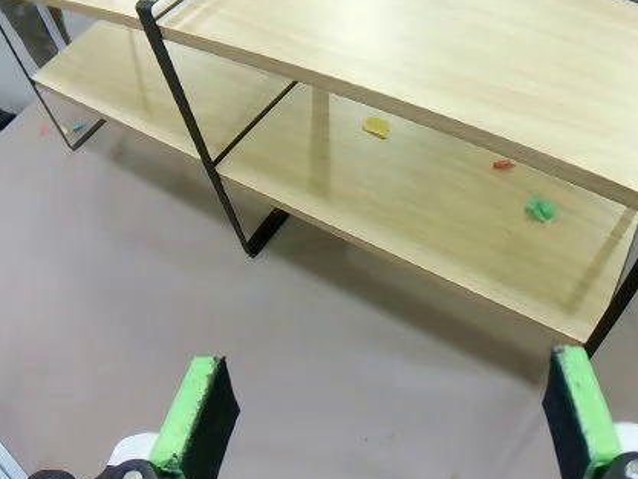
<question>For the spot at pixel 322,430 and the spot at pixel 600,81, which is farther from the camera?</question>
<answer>The spot at pixel 322,430</answer>
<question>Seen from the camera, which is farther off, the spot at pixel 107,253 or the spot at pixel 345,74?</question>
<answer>The spot at pixel 107,253</answer>
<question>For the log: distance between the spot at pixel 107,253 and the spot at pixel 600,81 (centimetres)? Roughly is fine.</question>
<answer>64 centimetres</answer>
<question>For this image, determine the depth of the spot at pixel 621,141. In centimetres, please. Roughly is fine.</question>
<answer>28 centimetres</answer>
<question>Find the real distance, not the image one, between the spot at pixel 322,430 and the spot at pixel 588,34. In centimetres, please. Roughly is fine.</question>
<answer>45 centimetres</answer>
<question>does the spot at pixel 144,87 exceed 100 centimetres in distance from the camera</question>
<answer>No</answer>
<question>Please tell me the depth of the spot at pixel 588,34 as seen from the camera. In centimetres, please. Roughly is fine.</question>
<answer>34 centimetres</answer>
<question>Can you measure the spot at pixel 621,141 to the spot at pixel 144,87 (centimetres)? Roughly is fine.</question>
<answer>57 centimetres</answer>
